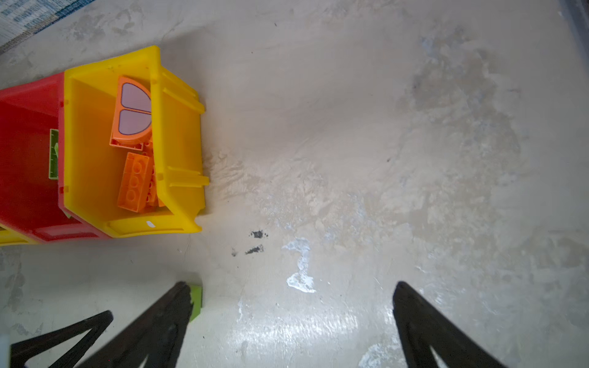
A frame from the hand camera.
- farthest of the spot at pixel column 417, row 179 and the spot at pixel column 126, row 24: The spot at pixel column 126, row 24
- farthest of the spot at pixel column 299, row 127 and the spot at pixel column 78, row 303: The spot at pixel column 78, row 303
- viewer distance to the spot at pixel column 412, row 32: 23 centimetres
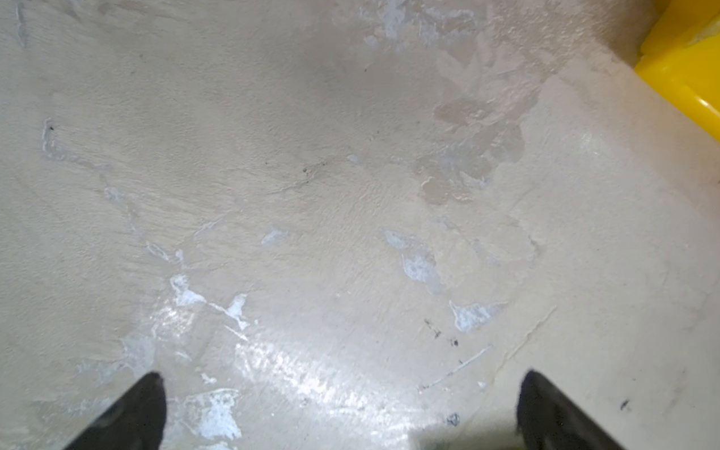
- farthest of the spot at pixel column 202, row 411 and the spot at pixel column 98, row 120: The spot at pixel column 202, row 411
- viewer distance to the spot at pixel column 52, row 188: 17 centimetres
